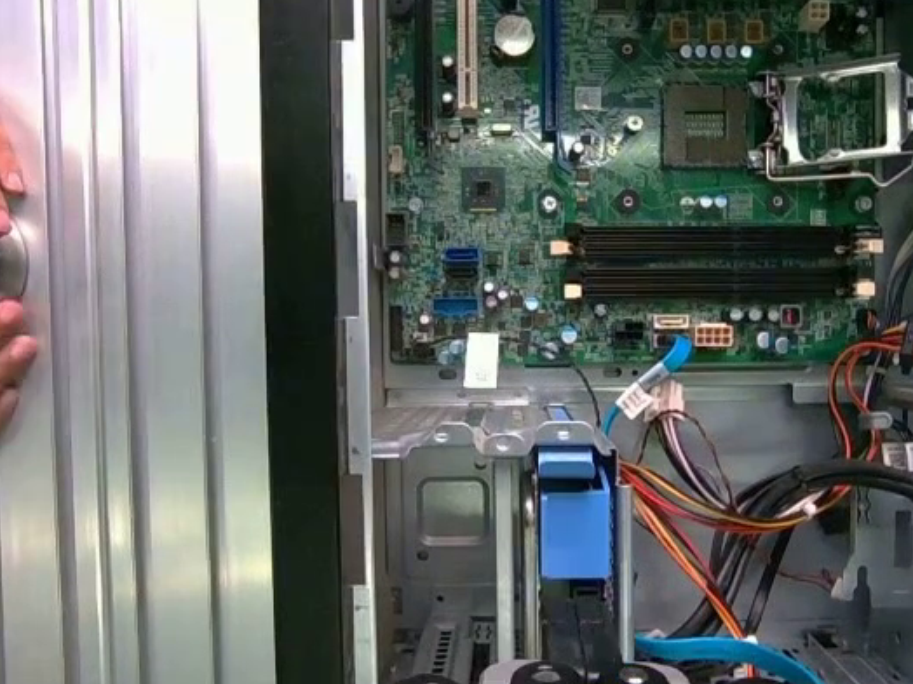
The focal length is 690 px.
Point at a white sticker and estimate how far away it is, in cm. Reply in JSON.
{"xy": [483, 350], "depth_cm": 28.7}
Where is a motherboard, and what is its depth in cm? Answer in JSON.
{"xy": [622, 176], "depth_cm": 34.4}
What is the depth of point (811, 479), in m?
0.307
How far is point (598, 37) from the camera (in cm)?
34.0
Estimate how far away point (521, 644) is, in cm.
21.5
